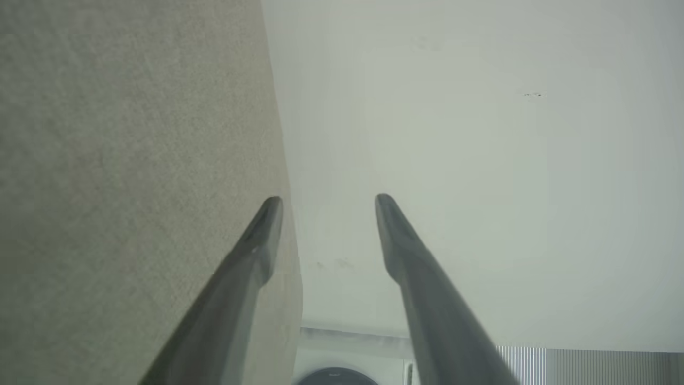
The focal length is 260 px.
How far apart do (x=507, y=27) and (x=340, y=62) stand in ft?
1.073

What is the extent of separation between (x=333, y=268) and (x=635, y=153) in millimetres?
884

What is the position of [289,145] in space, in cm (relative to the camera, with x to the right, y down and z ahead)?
(-13.0, -10.0, 66.3)

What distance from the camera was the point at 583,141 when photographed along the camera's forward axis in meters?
0.600

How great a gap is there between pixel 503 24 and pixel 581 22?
0.480 ft

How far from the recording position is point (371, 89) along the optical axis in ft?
1.888

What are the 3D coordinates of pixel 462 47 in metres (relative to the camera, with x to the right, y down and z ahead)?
(0.240, -0.272, 0.514)

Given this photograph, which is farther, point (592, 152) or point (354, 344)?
point (354, 344)

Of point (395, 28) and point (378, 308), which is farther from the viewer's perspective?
point (378, 308)

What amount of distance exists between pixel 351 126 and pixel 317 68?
5.92 inches

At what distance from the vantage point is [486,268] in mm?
815

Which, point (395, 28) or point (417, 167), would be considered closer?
point (395, 28)

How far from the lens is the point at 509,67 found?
1.734 ft

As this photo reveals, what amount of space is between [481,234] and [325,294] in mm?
627

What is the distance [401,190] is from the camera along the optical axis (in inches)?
28.74

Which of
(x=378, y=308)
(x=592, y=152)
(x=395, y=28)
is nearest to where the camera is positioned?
(x=395, y=28)

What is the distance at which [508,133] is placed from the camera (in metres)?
0.610

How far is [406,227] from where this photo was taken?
0.084 metres

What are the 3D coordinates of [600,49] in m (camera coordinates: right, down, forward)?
(0.512, -0.269, 0.491)

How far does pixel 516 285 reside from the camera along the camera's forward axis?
32.38 inches

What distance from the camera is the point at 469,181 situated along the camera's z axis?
0.694m

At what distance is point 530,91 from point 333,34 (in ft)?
1.421

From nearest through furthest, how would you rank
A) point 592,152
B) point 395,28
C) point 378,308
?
point 395,28 < point 592,152 < point 378,308
